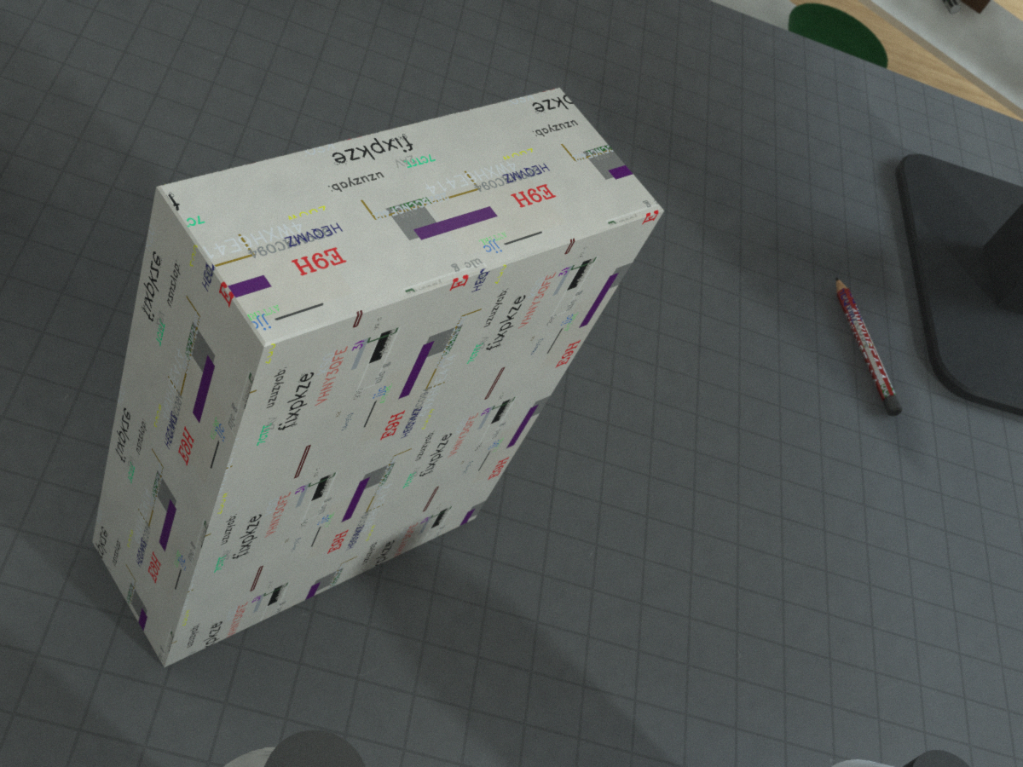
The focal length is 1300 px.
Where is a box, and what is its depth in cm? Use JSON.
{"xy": [349, 354], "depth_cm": 40.4}
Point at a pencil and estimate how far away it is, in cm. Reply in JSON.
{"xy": [868, 350], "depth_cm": 78.5}
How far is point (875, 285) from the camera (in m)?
0.836
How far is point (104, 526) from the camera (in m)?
0.533
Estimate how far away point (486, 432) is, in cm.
53.7
